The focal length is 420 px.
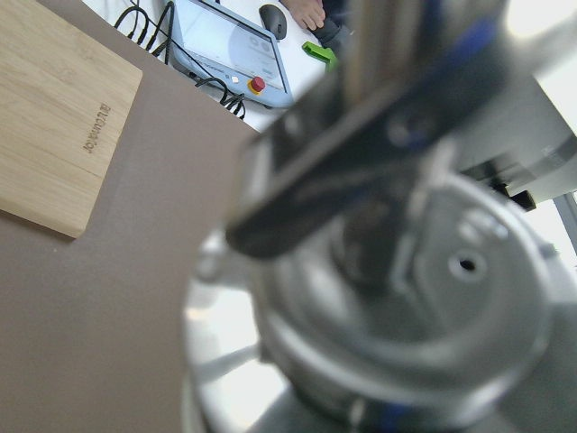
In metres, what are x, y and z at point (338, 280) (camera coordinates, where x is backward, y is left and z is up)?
(-0.148, -0.017, -0.023)

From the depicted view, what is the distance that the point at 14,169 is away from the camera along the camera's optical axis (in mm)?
358

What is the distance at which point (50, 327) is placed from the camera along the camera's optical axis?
343 mm

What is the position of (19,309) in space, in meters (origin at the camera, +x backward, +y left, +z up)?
(-0.332, 0.216, -0.076)

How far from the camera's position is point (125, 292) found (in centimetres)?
40.0

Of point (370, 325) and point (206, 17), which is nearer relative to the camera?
point (370, 325)

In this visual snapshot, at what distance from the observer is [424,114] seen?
0.333 ft

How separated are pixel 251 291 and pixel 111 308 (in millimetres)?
284

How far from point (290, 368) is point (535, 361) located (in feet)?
0.251

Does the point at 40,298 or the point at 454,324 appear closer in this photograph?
the point at 454,324

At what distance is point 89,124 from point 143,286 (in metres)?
0.175

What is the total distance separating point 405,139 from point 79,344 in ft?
1.138

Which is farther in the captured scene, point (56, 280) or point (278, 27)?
point (278, 27)

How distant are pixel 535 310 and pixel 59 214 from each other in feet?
1.211

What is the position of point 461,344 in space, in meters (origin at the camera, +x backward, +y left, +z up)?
(-0.134, -0.055, -0.041)

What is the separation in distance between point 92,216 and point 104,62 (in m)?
0.189

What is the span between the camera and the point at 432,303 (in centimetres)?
14.3

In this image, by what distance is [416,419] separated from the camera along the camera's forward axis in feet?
0.403

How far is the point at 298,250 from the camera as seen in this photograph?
0.472ft

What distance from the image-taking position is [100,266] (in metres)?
0.393

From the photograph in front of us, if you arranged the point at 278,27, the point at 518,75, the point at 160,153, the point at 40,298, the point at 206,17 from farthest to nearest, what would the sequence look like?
the point at 278,27, the point at 206,17, the point at 160,153, the point at 40,298, the point at 518,75

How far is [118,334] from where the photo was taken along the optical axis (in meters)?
0.379

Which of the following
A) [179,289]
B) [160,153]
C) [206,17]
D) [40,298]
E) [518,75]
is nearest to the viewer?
[518,75]
